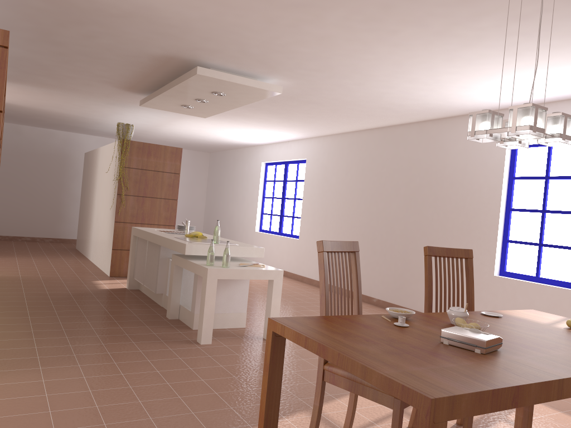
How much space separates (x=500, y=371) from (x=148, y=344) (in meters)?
3.10

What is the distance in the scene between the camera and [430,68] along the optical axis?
416 centimetres

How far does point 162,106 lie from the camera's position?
20.6ft

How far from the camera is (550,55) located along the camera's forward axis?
11.8ft

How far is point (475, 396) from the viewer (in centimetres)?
136

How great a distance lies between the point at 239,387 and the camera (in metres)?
3.25

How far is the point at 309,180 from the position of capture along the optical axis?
8.57 metres

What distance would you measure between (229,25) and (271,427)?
278 cm

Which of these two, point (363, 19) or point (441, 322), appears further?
point (363, 19)

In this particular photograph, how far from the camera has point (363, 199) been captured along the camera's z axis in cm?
725

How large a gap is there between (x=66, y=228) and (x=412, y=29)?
32.3 ft

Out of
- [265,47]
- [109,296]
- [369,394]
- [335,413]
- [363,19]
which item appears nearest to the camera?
[369,394]

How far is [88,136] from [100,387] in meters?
9.35

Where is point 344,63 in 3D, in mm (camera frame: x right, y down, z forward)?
(510, -1294, 4243)

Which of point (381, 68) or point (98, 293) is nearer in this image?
point (381, 68)

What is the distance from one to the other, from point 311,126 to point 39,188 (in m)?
6.75

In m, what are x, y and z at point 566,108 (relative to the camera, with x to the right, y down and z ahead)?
(2.69, -1.01, 4.73)

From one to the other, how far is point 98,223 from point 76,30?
4756mm

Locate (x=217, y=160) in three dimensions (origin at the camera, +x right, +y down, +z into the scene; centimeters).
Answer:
(-170, -133, 1231)

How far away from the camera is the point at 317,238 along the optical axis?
27.0 ft

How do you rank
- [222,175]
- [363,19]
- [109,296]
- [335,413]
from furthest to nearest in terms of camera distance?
1. [222,175]
2. [109,296]
3. [363,19]
4. [335,413]

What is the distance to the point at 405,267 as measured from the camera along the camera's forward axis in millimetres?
6406

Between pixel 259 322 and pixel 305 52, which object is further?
pixel 259 322
